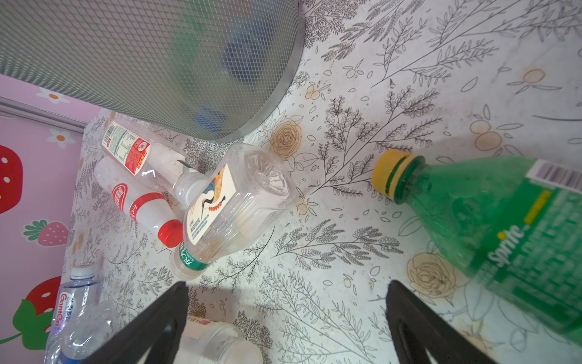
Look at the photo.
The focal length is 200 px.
Question: For a time-of-flight sensor at the lens, would the white-labelled bottle located at (x=142, y=203) or the green bottle located at (x=498, y=209) return its echo earlier? Pick the green bottle located at (x=498, y=209) or the white-labelled bottle located at (x=142, y=203).
A) the green bottle B) the white-labelled bottle
Answer: A

Question: Spin the picture a full turn in its own plane. Which side of the green bottle located at (x=498, y=209) is the white-labelled bottle located at (x=142, y=203) on then, left or right?
A) left B) right
Answer: A

Question: Turning the picture a quarter turn clockwise, is the green bottle located at (x=498, y=209) then above or below the white-labelled bottle located at (x=142, y=203)?
A) below B) above
Answer: A

Question: Assuming they are the same real size, which would fill less of this camera's frame, the white-labelled bottle located at (x=142, y=203) or the green bottle located at (x=498, y=209)?
A) the green bottle B) the white-labelled bottle
Answer: B

